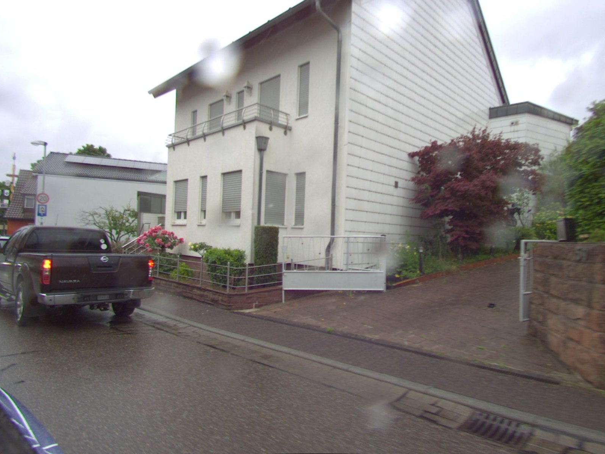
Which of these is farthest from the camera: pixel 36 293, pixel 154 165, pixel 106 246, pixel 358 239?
pixel 154 165

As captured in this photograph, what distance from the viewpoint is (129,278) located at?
6826 mm

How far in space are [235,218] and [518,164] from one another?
26.4 feet

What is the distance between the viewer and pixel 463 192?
9.22 meters

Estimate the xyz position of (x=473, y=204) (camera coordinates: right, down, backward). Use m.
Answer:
(4.56, -0.59, -9.84)

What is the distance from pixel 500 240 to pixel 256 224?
728cm

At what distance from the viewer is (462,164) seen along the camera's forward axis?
985 centimetres

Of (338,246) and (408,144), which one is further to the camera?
(408,144)

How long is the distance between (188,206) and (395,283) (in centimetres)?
723

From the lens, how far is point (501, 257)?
1073 centimetres

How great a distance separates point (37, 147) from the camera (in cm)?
2113

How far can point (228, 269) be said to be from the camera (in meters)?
8.42

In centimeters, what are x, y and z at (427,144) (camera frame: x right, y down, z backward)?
(398, -255, -1186)

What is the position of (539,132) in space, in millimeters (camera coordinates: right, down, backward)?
(9515, -3672, -14735)

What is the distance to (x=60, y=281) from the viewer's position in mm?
6039

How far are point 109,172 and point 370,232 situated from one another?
24.9 metres

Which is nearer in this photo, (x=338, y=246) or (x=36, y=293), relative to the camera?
(x=36, y=293)

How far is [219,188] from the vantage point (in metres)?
11.1

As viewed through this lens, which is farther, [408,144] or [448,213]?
[408,144]

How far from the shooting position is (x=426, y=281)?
8990 millimetres

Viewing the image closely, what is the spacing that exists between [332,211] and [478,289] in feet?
12.2

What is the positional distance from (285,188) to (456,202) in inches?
182

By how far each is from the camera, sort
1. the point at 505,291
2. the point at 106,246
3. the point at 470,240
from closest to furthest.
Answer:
the point at 505,291 < the point at 106,246 < the point at 470,240
